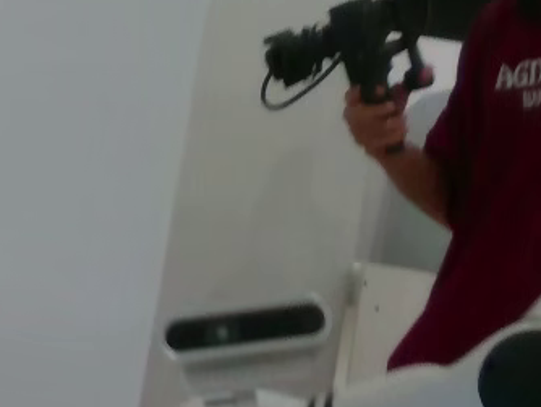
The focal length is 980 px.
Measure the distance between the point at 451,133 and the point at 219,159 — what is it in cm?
88.5

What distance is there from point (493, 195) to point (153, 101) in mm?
436

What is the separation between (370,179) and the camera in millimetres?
2200

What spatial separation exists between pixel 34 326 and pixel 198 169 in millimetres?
1201

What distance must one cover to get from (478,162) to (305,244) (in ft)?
3.001

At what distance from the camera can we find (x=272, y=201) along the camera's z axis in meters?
2.076

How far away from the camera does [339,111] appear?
2.091 metres

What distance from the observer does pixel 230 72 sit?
2.080m

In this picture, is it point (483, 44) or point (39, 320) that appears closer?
point (39, 320)

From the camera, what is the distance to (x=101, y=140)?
35.84 inches

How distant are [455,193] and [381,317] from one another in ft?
2.595

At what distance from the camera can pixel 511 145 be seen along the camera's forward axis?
1140 millimetres

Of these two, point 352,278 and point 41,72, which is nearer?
point 41,72

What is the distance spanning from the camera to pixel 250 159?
2.078m

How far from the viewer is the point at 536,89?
1.123 m

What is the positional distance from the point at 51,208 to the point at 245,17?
4.130 ft

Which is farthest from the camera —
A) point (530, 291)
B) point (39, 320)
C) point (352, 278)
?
point (352, 278)

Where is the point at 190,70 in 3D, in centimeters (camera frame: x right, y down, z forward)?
(-7.6, -12.6, 93.1)

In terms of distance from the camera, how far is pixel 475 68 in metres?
1.212

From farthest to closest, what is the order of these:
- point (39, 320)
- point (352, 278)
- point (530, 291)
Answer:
point (352, 278) → point (530, 291) → point (39, 320)

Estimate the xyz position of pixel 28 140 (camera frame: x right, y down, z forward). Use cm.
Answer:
(-22.4, -5.9, 89.6)

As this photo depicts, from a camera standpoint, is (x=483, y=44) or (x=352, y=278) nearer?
(x=483, y=44)

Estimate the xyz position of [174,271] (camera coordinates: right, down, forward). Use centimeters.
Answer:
(-20.1, 14.3, 205.6)
